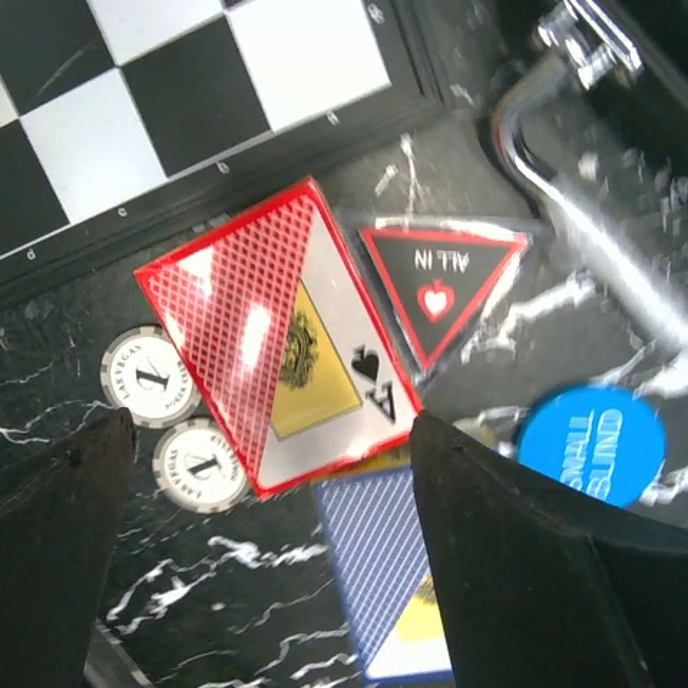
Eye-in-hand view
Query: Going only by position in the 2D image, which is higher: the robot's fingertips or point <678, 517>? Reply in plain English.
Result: The robot's fingertips are higher in the 2D image.
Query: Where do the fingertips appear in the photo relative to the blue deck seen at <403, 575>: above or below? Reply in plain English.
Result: The fingertips appear above the blue deck seen at <403, 575> in the photo.
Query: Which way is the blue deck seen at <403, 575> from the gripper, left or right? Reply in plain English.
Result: With respect to the fingers, the blue deck seen at <403, 575> is located on the right.
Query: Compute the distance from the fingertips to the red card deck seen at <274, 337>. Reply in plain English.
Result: The gap from the gripper tips to the red card deck seen at <274, 337> is around 4.2cm.
